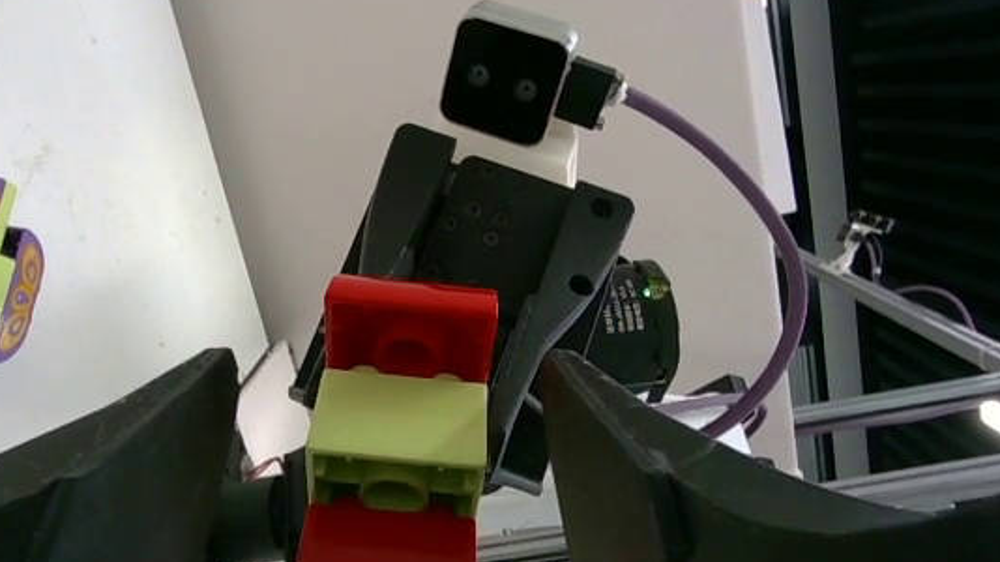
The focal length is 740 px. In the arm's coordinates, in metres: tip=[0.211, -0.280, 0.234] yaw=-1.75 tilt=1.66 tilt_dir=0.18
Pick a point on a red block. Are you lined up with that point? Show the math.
Red block: at (399, 328)
Spot straight below the gripper: (398, 363)
Offset right in the picture ≈ -0.011 m
Offset up in the picture ≈ -0.005 m, after correcting for the viewing angle (in raw pixels, the point is above the landing spot)
Picture right, in the arm's axes = (cos(yaw), sin(yaw)) = (cos(-1.75), sin(-1.75)) = (-0.178, -0.984)
Picture up, in the arm's axes = (-sin(yaw), cos(yaw)) = (0.984, -0.178)
Move = offset right * picture right + offset up * picture up = -0.011 * (-0.178, -0.984) + (-0.005) * (0.984, -0.178) = (-0.003, 0.012) m
Target = tip + move = (0.211, -0.280) + (-0.003, 0.012) = (0.208, -0.268) m
Length of the move = sqrt((-0.003)^2 + 0.012^2) = 0.012 m
Lined up (within 0.02 m)? 0.012 < 0.02, so yes
